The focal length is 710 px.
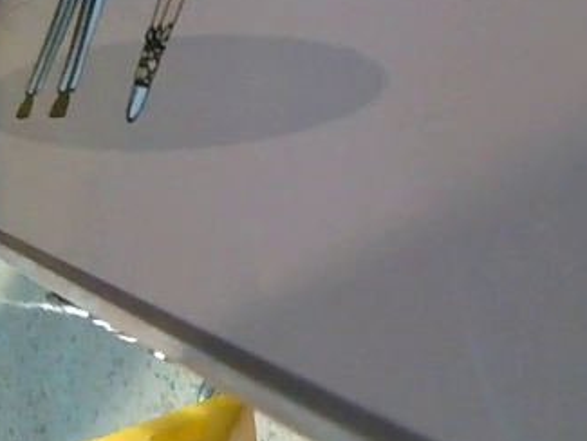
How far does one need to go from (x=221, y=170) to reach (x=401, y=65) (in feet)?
0.068

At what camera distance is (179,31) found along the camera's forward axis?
0.074 metres

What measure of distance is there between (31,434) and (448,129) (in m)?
0.281

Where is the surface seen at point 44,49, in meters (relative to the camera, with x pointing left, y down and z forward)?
(0.036, -0.025, 0.106)

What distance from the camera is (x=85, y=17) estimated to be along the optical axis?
0.315ft

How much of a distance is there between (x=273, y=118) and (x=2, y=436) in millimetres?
293

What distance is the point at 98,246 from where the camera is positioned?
76mm

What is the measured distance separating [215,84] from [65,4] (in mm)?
50

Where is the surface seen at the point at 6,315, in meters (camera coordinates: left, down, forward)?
(0.132, 0.043, 0.343)

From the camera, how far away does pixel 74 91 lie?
3.61 inches

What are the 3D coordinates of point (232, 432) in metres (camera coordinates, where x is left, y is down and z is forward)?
(0.007, 0.024, 0.083)

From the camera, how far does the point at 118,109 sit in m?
0.080

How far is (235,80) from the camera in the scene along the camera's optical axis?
0.063 metres

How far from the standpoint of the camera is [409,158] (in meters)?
0.044

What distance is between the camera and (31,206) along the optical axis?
9.2 cm

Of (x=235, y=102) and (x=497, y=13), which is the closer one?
(x=497, y=13)

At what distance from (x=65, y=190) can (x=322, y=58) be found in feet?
0.143

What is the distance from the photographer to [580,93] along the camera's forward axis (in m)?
0.036
